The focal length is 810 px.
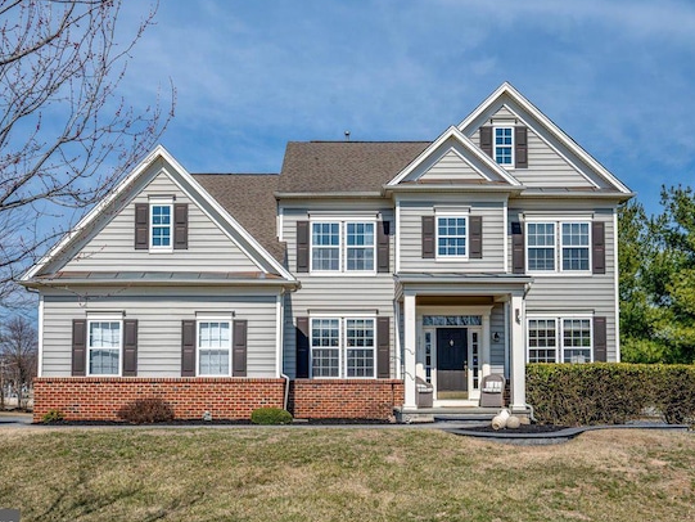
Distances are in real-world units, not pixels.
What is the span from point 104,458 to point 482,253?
460 inches

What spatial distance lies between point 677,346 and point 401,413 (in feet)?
36.0

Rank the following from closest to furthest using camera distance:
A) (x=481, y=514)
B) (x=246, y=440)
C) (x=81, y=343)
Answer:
(x=481, y=514)
(x=246, y=440)
(x=81, y=343)

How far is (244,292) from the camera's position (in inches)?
826

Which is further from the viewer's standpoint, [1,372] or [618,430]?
[1,372]

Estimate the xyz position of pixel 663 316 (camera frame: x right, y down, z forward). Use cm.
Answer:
(1083, 192, 2773)

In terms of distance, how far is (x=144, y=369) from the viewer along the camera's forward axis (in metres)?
20.7

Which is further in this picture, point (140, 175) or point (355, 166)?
point (355, 166)

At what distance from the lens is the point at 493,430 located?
663 inches

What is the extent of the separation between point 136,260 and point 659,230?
745 inches

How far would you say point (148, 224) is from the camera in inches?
835

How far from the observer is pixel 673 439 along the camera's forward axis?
16422mm

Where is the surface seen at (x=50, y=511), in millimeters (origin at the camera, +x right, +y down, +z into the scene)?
(-4598, 3871, 12449)

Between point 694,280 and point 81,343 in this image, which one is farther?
point 694,280

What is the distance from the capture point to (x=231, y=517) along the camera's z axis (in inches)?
475

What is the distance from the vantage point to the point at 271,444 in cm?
1546

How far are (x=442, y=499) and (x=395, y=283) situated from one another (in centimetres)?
1048

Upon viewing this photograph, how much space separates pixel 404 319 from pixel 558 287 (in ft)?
14.9

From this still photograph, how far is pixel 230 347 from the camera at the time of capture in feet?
68.2

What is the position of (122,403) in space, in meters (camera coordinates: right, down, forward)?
(-5.62, 3.55, 20.10)

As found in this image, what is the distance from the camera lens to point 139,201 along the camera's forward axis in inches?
837

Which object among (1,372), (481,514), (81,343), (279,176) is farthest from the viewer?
(1,372)

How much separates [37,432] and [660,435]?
13.0 m
